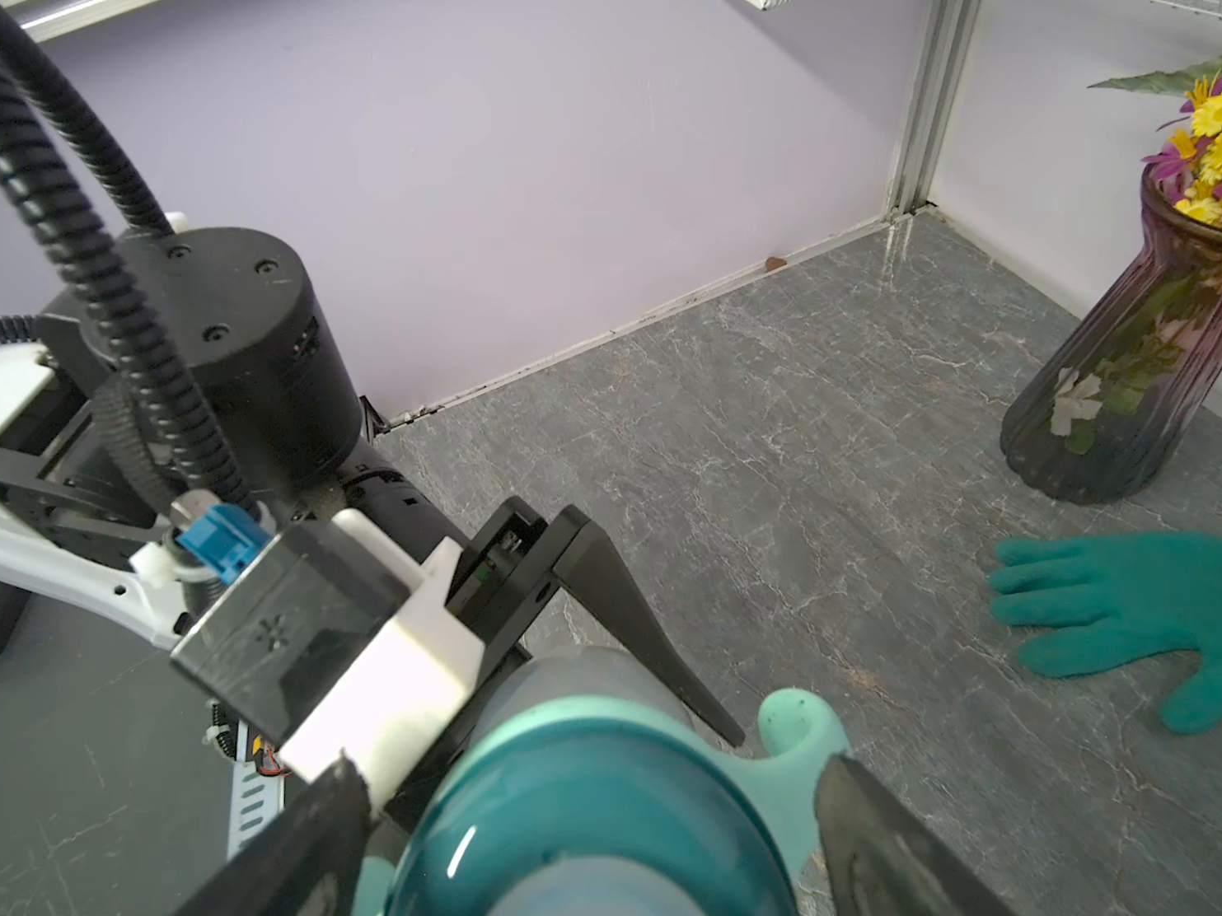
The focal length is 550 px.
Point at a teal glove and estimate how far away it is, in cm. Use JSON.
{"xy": [1157, 591], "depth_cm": 36.9}
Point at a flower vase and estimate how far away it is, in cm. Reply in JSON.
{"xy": [1097, 420], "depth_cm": 38.3}
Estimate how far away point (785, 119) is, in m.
0.581
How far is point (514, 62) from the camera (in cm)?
48.0
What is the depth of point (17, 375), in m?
0.205
